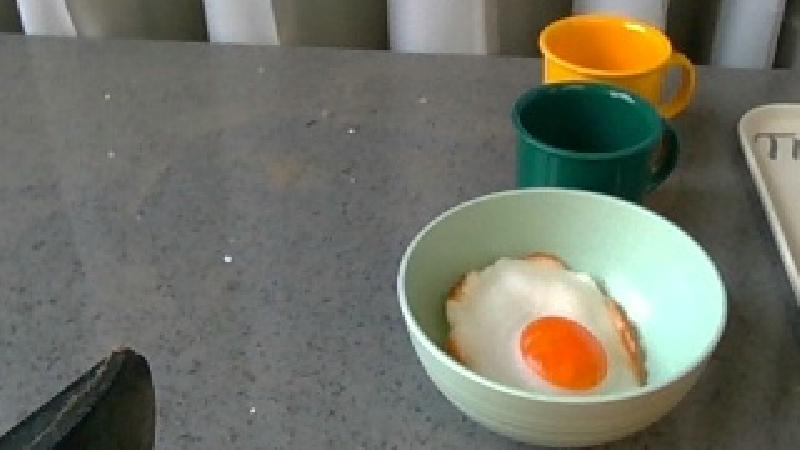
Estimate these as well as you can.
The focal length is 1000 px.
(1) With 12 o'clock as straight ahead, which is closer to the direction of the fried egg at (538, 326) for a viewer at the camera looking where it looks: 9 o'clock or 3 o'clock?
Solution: 3 o'clock.
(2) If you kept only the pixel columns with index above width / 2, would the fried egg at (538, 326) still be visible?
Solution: Yes.
